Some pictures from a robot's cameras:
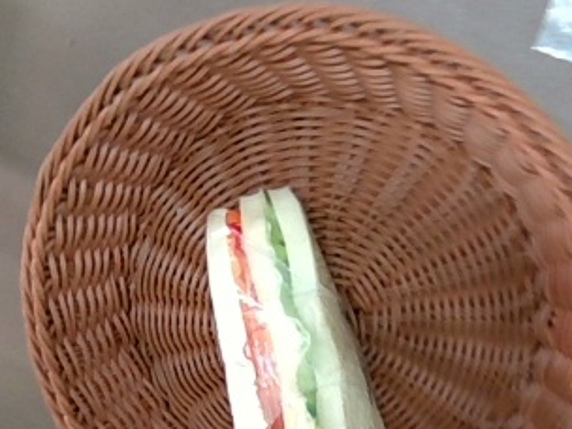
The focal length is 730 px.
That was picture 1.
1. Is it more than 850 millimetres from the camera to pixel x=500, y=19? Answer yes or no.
no
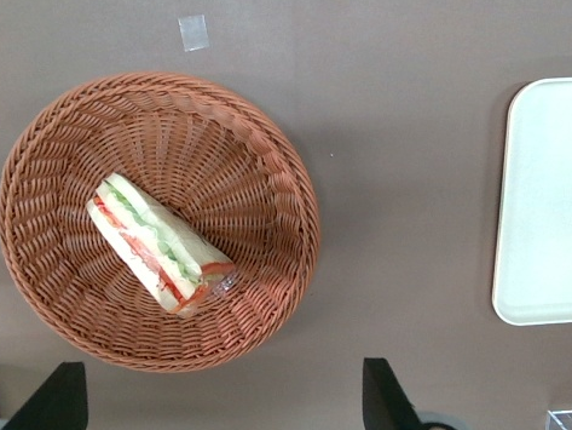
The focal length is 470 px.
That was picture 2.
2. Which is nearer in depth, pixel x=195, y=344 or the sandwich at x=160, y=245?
sandwich at x=160, y=245
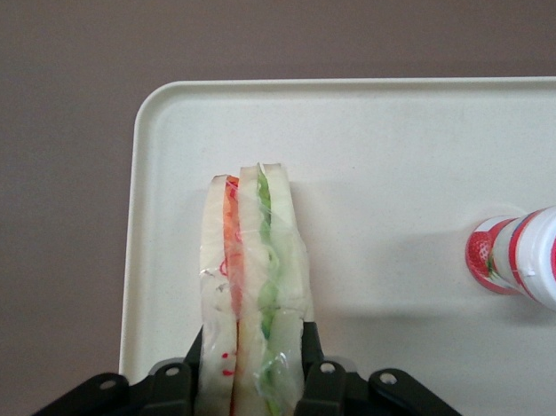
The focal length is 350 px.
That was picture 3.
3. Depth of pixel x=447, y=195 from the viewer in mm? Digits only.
230
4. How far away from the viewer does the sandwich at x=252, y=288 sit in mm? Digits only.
146
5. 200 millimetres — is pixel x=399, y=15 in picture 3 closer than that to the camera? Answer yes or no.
no
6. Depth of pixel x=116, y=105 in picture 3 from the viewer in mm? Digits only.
266
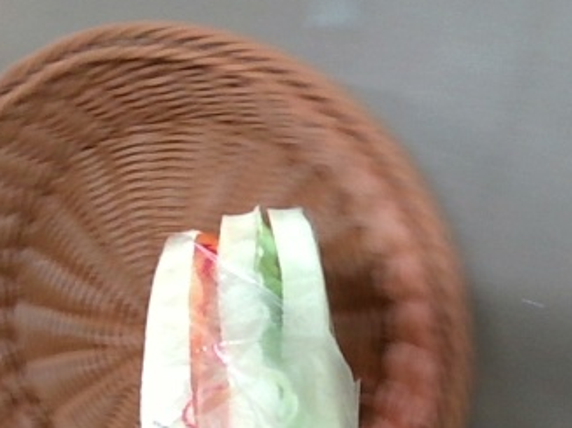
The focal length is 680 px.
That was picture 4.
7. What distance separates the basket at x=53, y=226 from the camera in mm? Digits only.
382
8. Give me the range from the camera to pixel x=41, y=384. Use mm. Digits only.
389
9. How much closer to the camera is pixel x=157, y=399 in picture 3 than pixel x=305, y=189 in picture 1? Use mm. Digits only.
277
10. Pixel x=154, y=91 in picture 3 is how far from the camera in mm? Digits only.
248
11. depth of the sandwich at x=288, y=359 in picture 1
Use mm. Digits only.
298
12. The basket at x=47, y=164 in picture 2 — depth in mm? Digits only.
422
